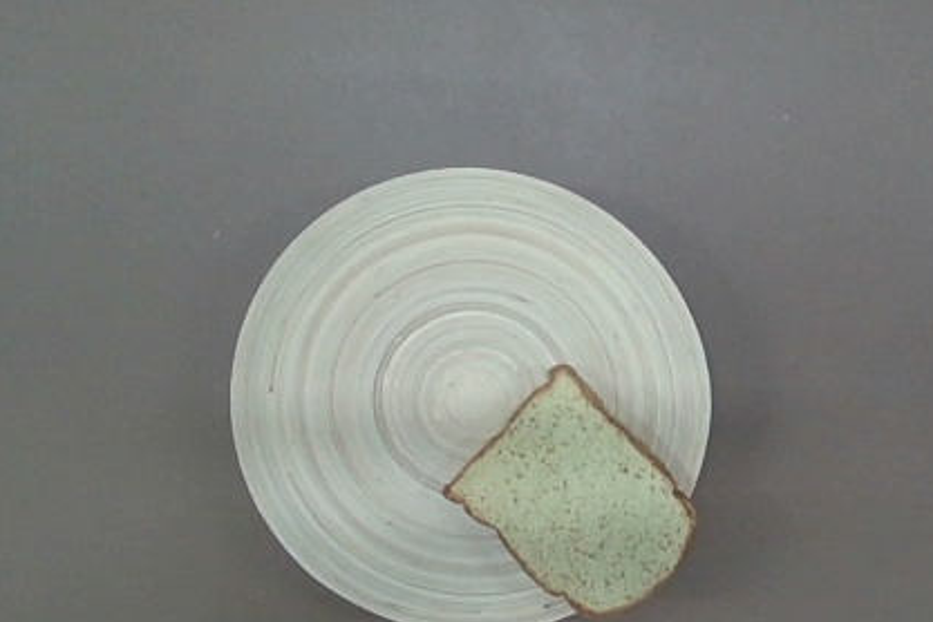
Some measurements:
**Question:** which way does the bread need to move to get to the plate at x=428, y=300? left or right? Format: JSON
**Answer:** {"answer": "left"}

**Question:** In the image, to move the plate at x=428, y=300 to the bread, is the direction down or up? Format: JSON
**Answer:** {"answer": "down"}

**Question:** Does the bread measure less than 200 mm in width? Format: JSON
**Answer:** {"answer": true}

